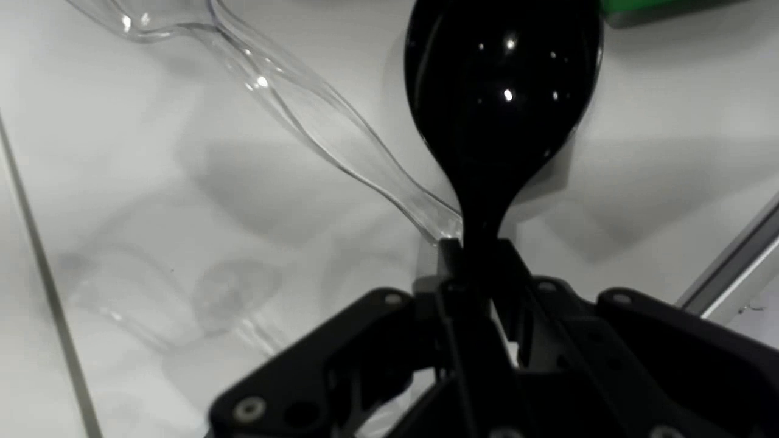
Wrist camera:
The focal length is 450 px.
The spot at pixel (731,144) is 0.0 centimetres above the tabletop.
